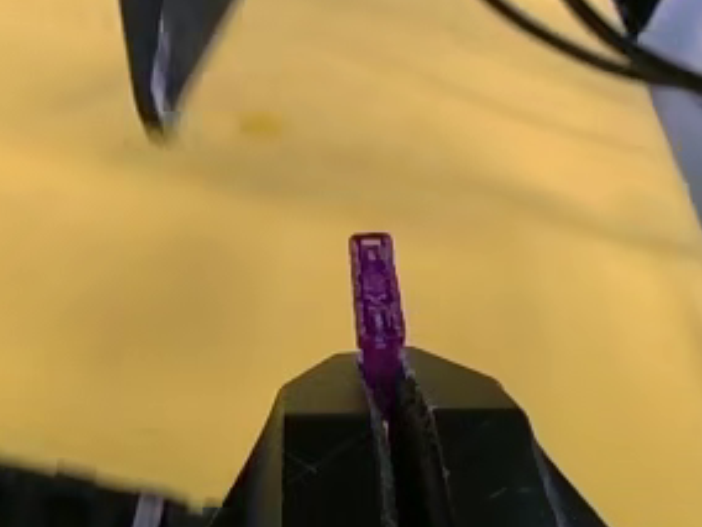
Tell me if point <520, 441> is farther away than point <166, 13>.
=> Nope
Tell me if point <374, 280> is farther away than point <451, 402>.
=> Yep
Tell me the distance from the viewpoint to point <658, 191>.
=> Approximately 37.1 centimeters
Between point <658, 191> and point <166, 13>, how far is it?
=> Approximately 29.4 centimeters
